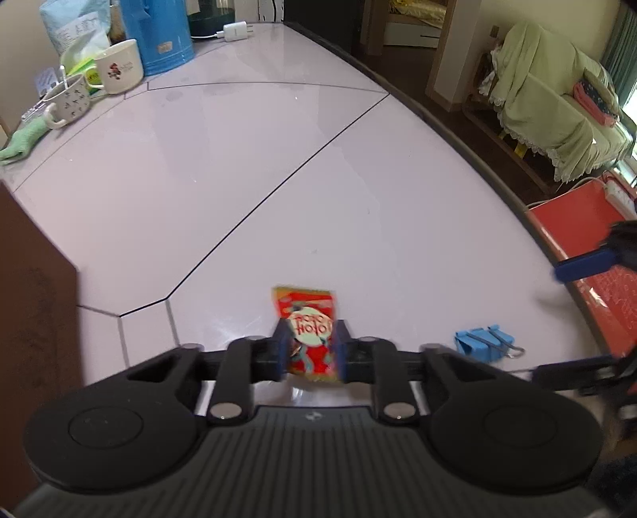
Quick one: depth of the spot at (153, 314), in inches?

7.7

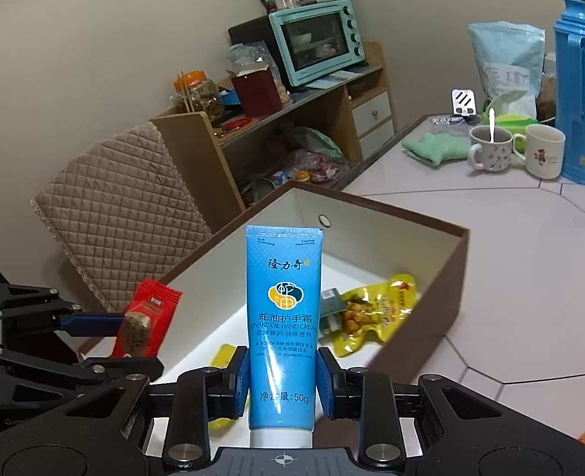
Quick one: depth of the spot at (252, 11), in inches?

46.7

